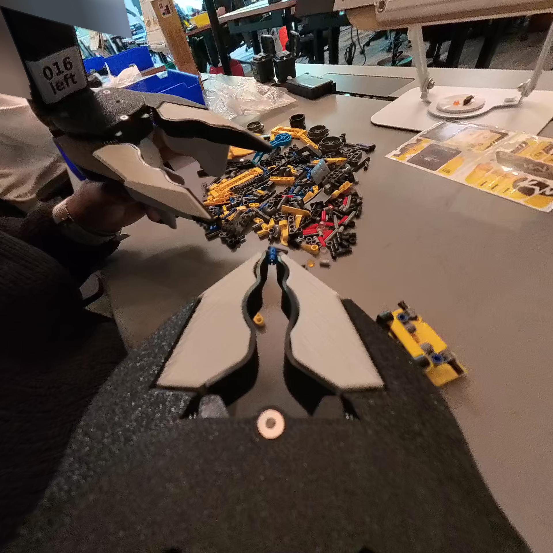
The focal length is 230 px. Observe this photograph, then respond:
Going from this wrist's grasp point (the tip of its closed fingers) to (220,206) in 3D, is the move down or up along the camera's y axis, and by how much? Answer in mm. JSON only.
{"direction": "up", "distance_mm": 88}

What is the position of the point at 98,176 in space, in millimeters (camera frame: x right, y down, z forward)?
(-126, -71, 165)

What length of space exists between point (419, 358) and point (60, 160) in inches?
46.77

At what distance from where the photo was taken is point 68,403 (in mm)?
176

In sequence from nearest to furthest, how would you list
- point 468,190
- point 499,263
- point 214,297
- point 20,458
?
1. point 214,297
2. point 20,458
3. point 499,263
4. point 468,190

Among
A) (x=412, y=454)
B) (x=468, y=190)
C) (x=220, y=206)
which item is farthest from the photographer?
(x=220, y=206)

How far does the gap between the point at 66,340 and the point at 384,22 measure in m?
0.508

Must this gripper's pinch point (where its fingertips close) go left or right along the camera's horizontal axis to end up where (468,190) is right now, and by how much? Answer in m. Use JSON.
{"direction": "right", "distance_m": 0.219}

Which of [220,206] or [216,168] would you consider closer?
[216,168]

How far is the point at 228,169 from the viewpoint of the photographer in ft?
1.326

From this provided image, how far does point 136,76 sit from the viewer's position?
51.92 inches

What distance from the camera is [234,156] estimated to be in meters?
0.434

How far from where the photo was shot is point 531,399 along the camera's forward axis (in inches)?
5.72

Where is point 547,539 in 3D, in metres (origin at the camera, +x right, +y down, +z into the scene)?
(0.131, 0.128, 0.113)

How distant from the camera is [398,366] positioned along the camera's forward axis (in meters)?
0.069

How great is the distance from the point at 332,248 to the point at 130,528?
0.236 m

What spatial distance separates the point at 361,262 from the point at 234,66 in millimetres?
4434

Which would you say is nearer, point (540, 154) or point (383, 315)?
point (383, 315)

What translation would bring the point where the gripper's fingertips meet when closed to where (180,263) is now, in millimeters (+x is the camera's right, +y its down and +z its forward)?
(-118, -1, 134)

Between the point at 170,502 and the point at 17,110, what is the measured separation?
1162 mm

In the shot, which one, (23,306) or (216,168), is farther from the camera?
(216,168)

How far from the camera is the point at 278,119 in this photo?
50.8 centimetres

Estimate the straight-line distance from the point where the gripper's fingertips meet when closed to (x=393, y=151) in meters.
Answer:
0.312

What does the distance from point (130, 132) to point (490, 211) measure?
0.350 metres

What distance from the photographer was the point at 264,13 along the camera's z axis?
81.54 inches

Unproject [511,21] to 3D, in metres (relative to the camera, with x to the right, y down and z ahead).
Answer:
(2.523, -2.736, 2.489)

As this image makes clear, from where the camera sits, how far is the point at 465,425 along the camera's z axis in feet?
0.473
